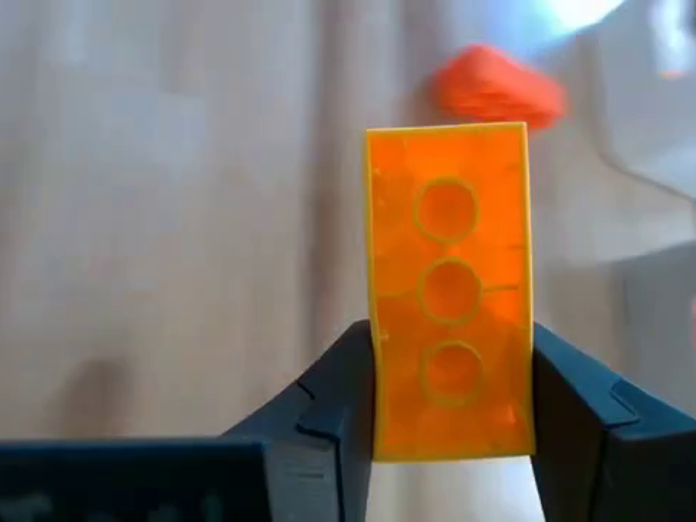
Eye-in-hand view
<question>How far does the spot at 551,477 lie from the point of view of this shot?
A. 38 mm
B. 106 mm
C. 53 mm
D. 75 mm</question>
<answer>D</answer>
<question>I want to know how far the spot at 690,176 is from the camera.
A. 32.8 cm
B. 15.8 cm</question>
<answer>A</answer>
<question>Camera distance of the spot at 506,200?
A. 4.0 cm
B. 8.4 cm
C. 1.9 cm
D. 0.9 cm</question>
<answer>B</answer>
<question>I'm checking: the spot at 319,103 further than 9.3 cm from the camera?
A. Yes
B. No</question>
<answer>A</answer>
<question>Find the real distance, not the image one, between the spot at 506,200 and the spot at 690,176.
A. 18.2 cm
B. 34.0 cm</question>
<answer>B</answer>
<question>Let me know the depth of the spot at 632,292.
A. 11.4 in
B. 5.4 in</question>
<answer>A</answer>
